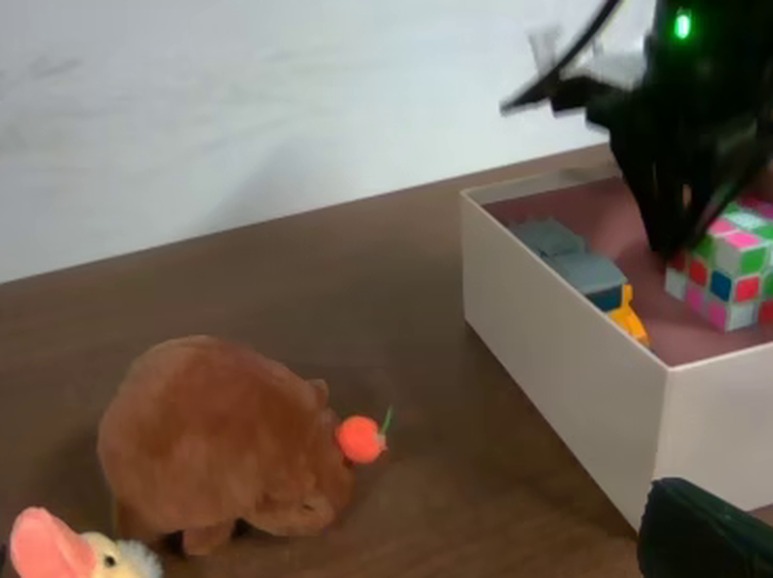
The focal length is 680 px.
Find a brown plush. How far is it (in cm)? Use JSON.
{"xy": [218, 426], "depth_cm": 28.3}
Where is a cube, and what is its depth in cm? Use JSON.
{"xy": [744, 277], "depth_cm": 38.2}
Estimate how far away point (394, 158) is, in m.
0.646
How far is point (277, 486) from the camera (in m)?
0.286
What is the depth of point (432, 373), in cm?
40.6
